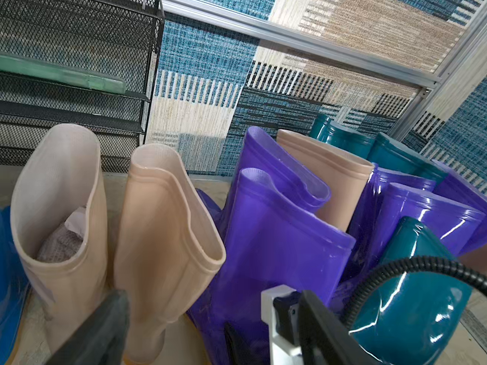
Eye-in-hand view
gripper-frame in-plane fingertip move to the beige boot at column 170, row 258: 0.043 meters to the left / 0.100 meters down
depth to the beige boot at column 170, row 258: 0.243 meters
